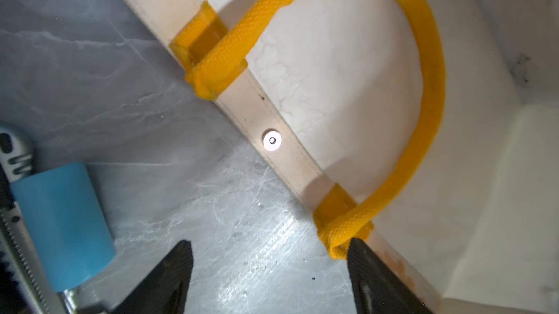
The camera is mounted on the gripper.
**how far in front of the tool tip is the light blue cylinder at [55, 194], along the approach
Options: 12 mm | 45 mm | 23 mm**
23 mm

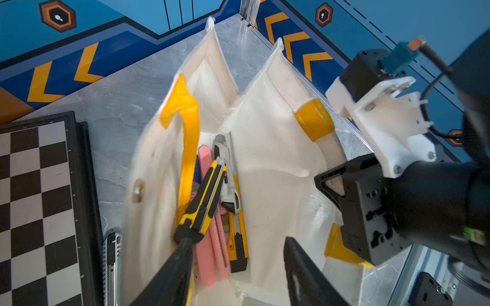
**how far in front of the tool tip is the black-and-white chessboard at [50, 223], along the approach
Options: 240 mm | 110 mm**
110 mm

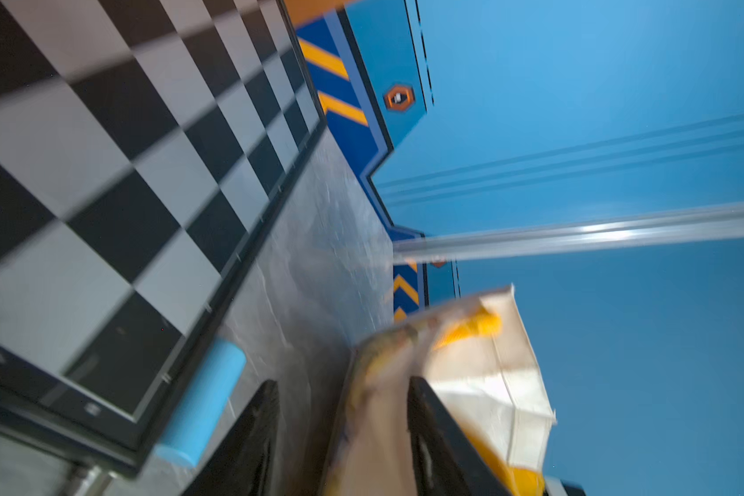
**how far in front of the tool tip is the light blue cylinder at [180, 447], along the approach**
23 mm

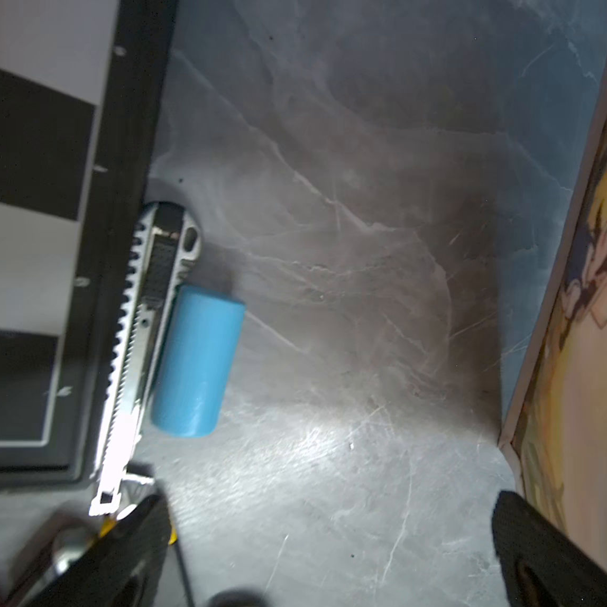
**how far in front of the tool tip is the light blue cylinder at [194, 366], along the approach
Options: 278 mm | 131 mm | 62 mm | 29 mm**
62 mm

